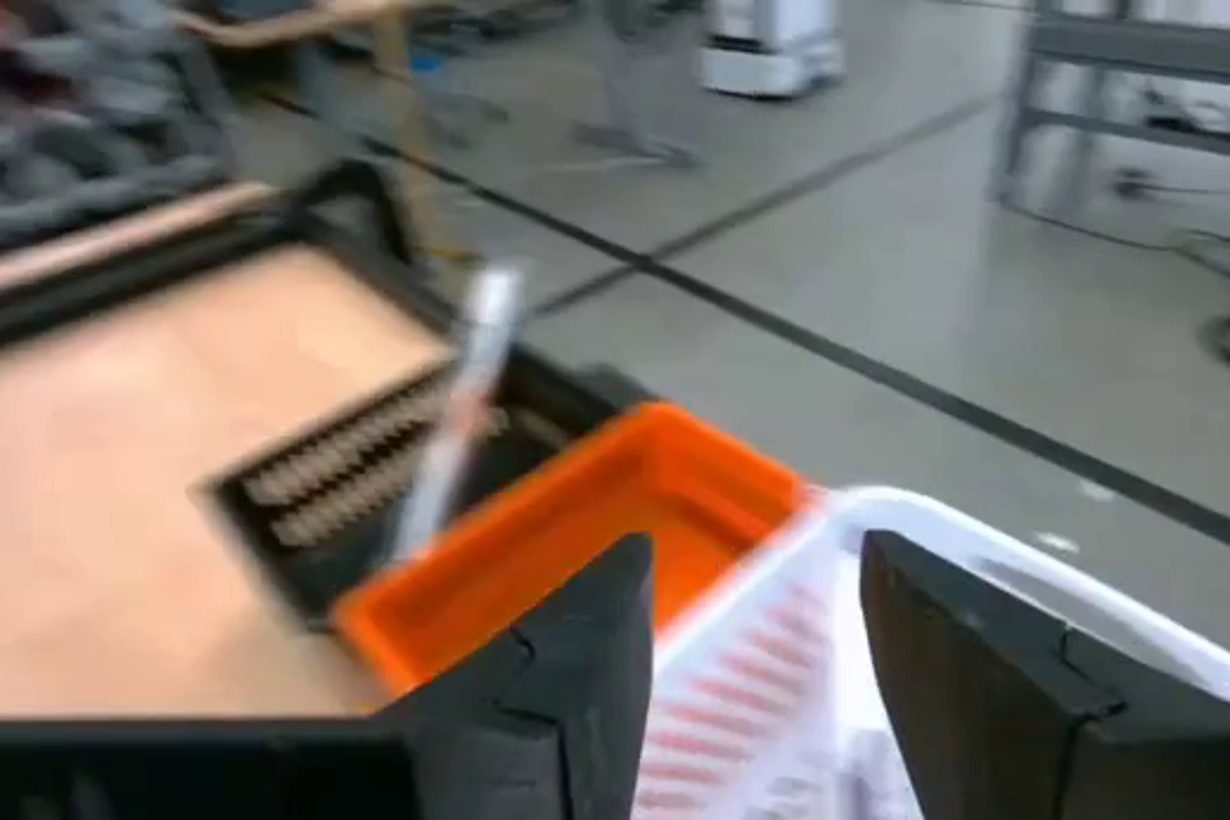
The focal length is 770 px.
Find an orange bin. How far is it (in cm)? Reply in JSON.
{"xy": [660, 477], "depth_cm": 34.2}
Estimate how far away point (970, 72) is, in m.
3.683
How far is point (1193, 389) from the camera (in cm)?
171.4
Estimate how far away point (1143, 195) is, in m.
2.512
